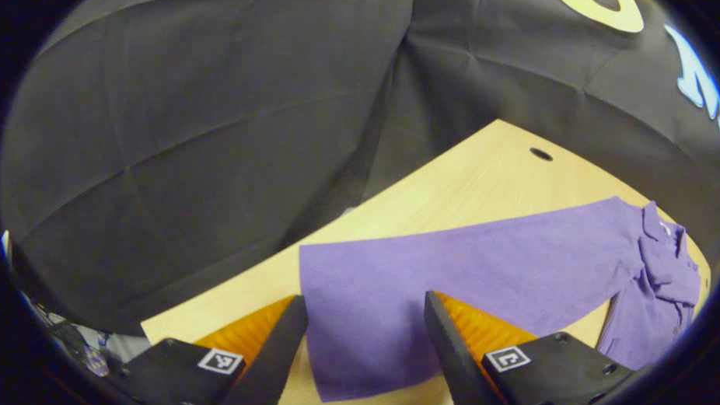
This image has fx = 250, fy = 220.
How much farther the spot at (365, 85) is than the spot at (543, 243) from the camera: 0.527 m.
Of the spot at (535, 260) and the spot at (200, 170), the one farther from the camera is the spot at (200, 170).
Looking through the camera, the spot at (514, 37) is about 0.440 m away.
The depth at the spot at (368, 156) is 0.952 m.
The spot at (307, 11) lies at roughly 0.425 m from the camera.
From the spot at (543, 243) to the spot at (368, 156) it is 0.813 m.
